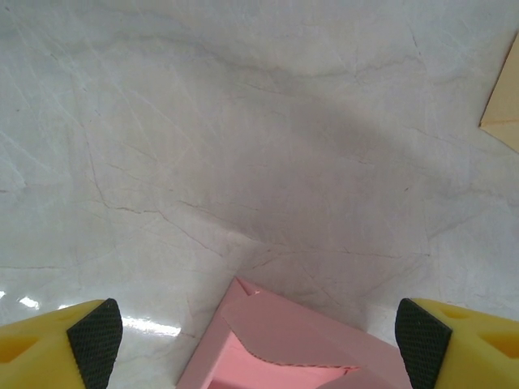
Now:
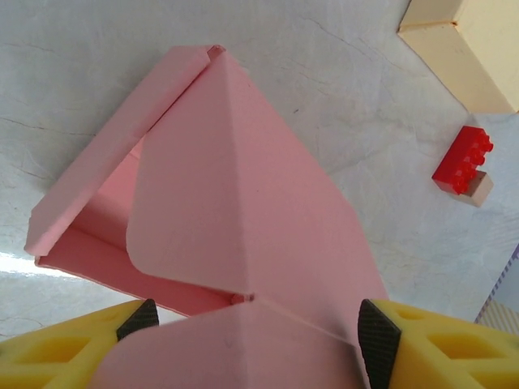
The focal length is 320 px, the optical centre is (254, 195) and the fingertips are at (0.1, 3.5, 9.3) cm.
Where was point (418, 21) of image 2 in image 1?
[496, 119]
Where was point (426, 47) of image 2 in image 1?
[506, 135]
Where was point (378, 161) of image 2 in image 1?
[475, 224]
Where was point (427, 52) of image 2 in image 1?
[507, 138]
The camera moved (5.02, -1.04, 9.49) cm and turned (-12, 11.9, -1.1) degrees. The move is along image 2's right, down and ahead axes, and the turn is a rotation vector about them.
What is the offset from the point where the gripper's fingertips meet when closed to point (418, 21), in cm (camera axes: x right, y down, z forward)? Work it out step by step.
Same point in image 1: (496, 119)
Lens distortion: small
Without the rotation = (496, 119) rotated by (12, -11.9, 1.1) degrees = (418, 62)
Shift in y = 62 − 21 = 41 px
Pixels from centre = 62 − 195 = -133 px
Depth = (focal length × move down − pixels from centre × move ahead) / shift = (320 × (-1.04) − (-133) × 9.49) / 41 = (-332.8 − (-1262.17)) / 41 = 929.37 / 41 = 22.7 cm
Right of the camera ≈ 11.8 cm
Down from the camera ≈ -12.6 cm
From the fingertips = (right, down, depth) − fingertips = (11.8, -12.6, 22.7) − (0.1, 3.5, 9.3) = (11.7, -16.1, 13.4) cm
Would the fingertips close on that exact spot? no
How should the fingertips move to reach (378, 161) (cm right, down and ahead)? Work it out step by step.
Same point in image 1: (475, 224)
Lens distortion: small, but the point shifts too little to triangulate reliably
Estimated depth ≈ 27.5 cm
Right of the camera = (x − centre x) × depth / focal length = (378 − 254) × 27.5 / 320 = 10.7 cm
Down from the camera = (y − centre y) × depth / focal length = (161 − 195) × 27.5 / 320 = -2.9 cm
From the fingertips = (right, down, depth) − fingertips = (10.7, -2.9, 27.5) − (0.1, 3.5, 9.3) = (10.6, -6.4, 18.2) cm
Would the fingertips close on that exact spot? no
